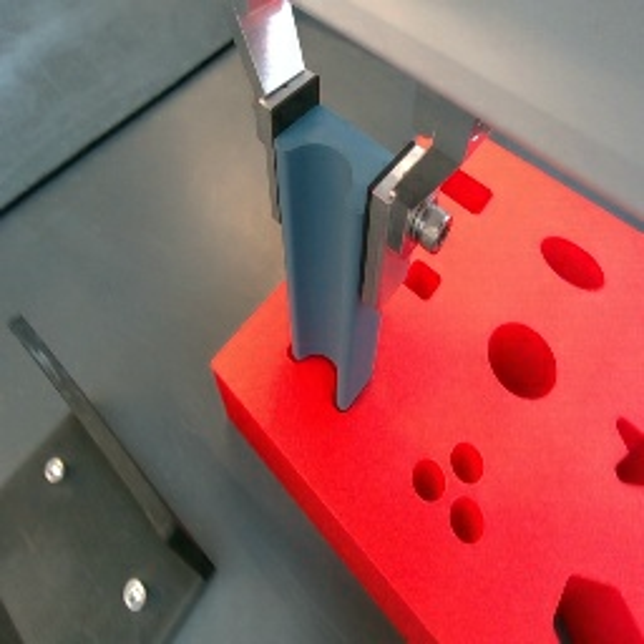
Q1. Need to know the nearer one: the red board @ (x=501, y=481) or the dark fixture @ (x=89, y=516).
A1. the red board

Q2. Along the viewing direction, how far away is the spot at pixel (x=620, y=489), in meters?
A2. 0.176 meters

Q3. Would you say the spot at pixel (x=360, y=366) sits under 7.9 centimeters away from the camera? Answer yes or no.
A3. no

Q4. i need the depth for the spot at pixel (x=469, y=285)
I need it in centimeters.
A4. 22.7 centimeters

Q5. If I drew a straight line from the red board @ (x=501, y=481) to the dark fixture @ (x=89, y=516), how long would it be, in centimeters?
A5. 21.2 centimeters

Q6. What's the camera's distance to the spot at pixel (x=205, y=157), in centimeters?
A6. 35.3 centimeters

